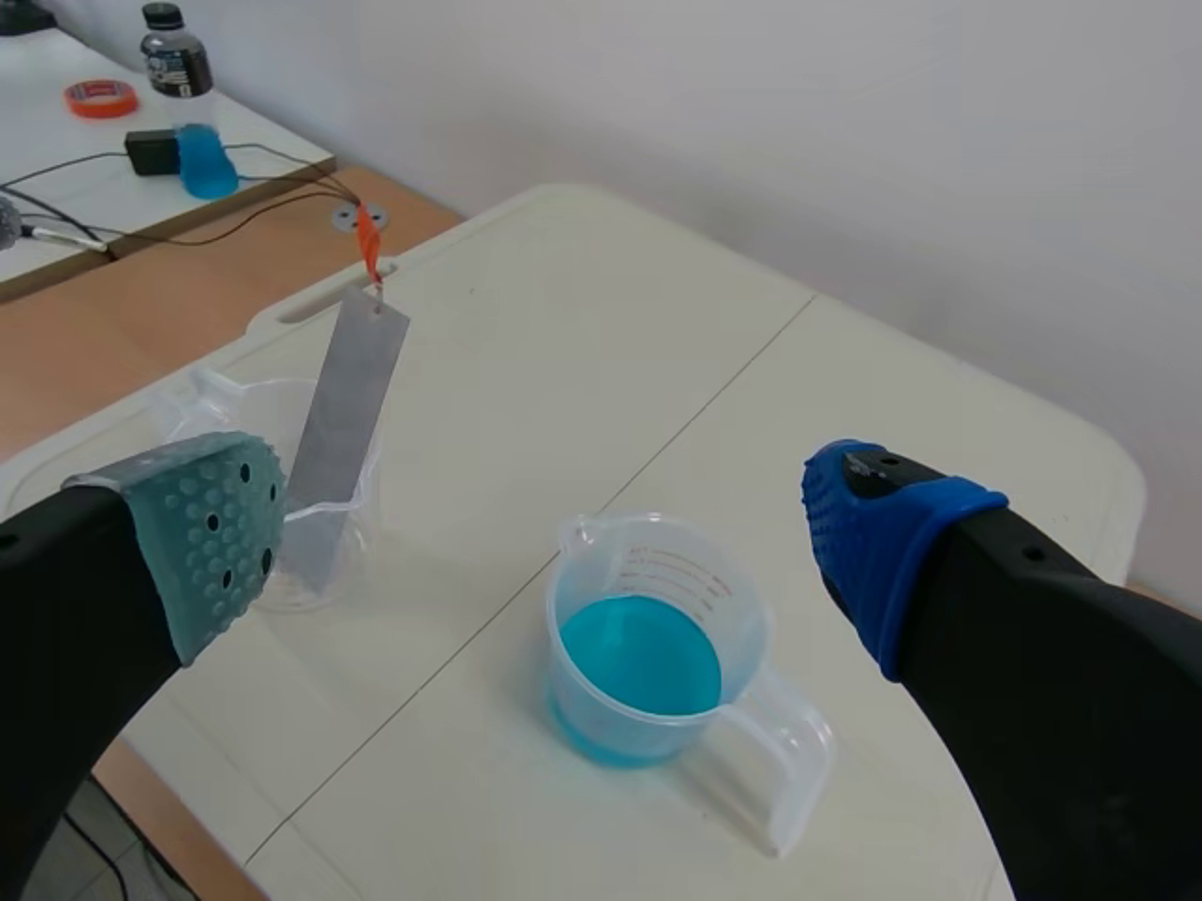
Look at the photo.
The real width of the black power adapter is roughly 6 centimetres.
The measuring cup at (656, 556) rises 8 centimetres from the tabletop.
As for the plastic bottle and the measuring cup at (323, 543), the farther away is the plastic bottle.
